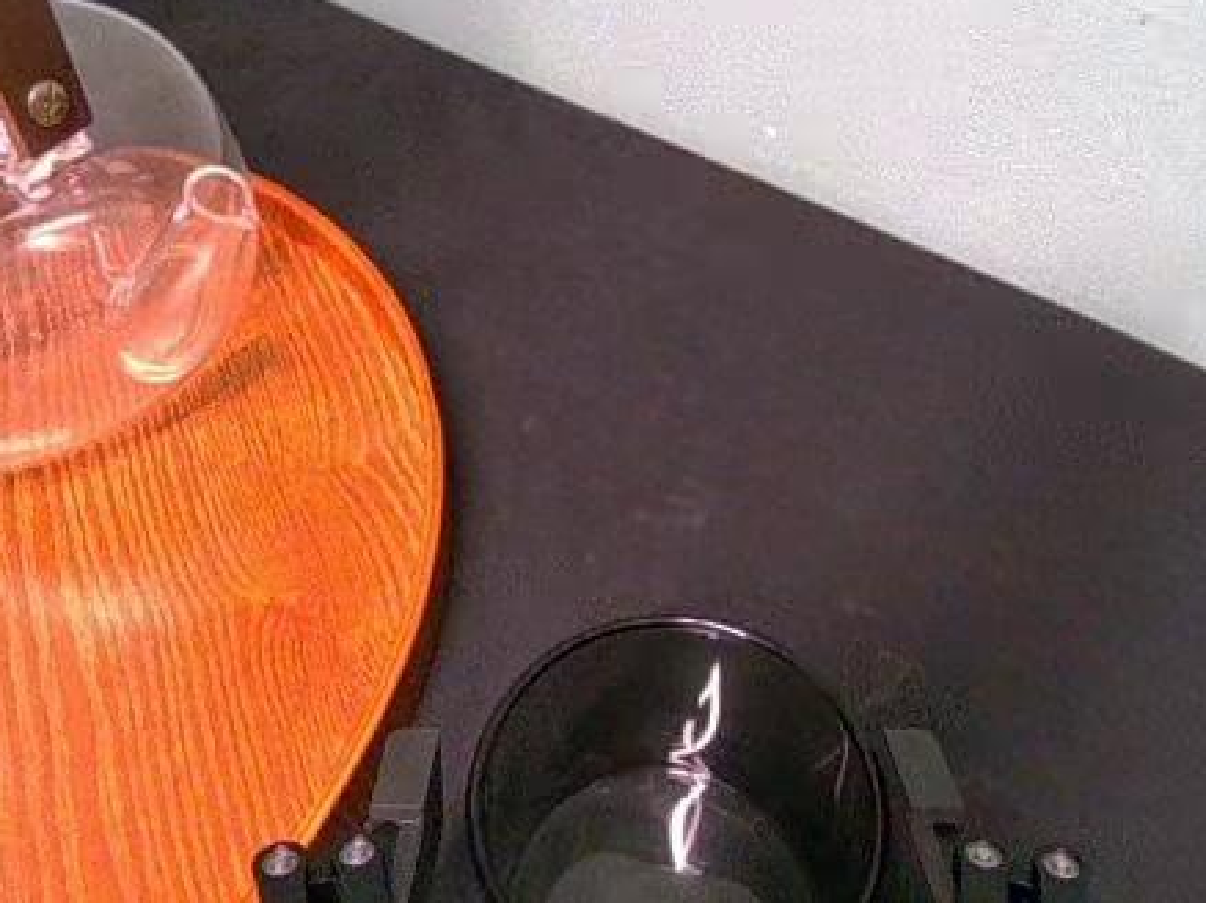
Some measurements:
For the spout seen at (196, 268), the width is 24 millimeters.
